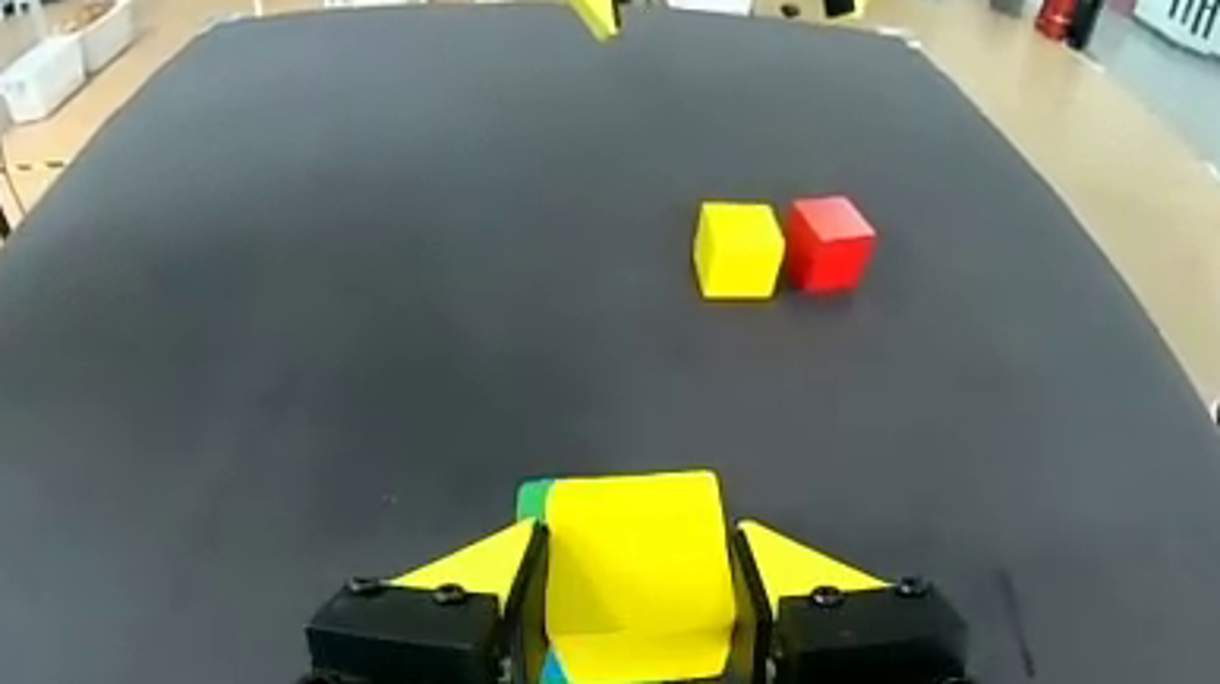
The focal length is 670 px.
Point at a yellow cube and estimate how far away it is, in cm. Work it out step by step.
Pixel: (739, 247)
Edges: (739, 203), (739, 297)
Size in pixels = 297 - 203 = 94 px
Actual size ≈ 4.1 cm
Distance = focal length · actual size / size in pixels = 670 · 4.1 / 94 = 29.2 cm
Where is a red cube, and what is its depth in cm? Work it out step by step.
Pixel: (827, 241)
Edges: (830, 197), (830, 291)
Size in pixels = 291 - 197 = 94 px
Actual size ≈ 4.3 cm
Distance = focal length · actual size / size in pixels = 670 · 4.3 / 94 = 30.6 cm
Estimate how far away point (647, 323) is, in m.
0.27
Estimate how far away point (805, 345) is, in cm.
27.3
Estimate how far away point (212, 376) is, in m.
0.22
